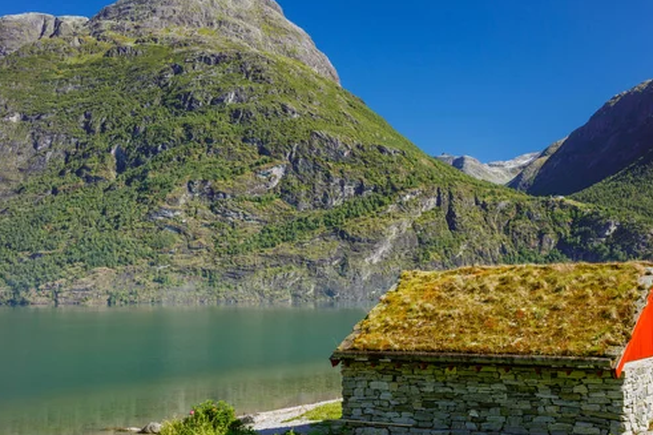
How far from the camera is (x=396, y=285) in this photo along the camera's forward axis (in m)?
28.1

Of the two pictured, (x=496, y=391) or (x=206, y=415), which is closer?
(x=496, y=391)

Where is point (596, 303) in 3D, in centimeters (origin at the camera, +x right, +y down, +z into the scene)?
(895, 287, 2203)

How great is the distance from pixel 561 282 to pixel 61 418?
40.1 m

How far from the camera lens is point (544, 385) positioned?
20168 millimetres

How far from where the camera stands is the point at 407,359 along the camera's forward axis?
2225 centimetres

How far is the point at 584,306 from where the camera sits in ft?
72.6

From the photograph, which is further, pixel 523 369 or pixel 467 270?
pixel 467 270

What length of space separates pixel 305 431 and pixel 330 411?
887 centimetres

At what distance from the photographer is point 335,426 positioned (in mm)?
25007

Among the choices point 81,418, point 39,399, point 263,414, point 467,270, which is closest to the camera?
point 467,270

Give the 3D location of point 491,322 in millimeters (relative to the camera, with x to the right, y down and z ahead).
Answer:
(5644, 3599, 22831)

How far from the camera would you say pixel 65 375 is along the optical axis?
72.8 m

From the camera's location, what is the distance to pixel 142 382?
2671 inches

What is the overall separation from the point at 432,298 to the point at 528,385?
239 inches

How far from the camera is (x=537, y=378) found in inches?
799

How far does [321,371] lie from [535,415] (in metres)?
53.6

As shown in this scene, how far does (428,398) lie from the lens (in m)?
22.0

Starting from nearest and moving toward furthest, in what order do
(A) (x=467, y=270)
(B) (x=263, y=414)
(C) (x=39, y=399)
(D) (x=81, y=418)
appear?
1. (A) (x=467, y=270)
2. (B) (x=263, y=414)
3. (D) (x=81, y=418)
4. (C) (x=39, y=399)

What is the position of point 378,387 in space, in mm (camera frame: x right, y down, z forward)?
(1784, 5844, 22981)

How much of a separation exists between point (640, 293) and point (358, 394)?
9.95 meters

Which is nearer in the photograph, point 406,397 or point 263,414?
point 406,397

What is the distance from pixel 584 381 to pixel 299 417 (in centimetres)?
1736
